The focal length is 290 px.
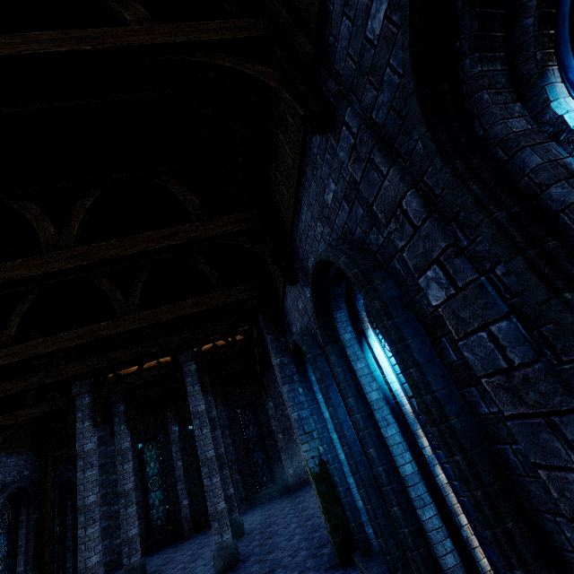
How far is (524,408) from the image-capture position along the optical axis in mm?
1523

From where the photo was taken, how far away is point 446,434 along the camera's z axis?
1.95 meters

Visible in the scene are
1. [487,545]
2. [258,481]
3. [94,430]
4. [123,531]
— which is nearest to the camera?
[487,545]

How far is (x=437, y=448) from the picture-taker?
3221mm

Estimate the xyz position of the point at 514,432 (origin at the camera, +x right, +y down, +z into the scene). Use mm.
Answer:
(1287, 825, 1624)

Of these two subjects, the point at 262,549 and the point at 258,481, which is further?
the point at 258,481

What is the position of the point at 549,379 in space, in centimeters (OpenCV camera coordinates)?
(126, 45, 138)

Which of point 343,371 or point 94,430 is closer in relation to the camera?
point 343,371

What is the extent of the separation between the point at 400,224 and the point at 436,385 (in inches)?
47.1

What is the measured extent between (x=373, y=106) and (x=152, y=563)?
18.8m

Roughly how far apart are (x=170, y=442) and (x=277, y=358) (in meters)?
13.1

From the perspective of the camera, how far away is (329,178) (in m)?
3.13

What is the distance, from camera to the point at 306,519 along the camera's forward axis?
1079 centimetres

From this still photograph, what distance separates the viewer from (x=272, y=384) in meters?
19.2

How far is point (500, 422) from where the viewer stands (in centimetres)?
179

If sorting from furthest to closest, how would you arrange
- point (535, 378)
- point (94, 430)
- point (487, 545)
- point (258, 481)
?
1. point (258, 481)
2. point (94, 430)
3. point (487, 545)
4. point (535, 378)

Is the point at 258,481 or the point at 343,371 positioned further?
the point at 258,481

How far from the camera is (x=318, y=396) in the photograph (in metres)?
6.40

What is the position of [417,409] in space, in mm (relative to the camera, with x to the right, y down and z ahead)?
(1545, 1450, 3398)

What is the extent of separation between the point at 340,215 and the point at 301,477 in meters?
18.2

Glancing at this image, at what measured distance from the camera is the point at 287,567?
760 cm

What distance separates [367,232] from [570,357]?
5.57 feet

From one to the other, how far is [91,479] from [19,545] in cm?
469
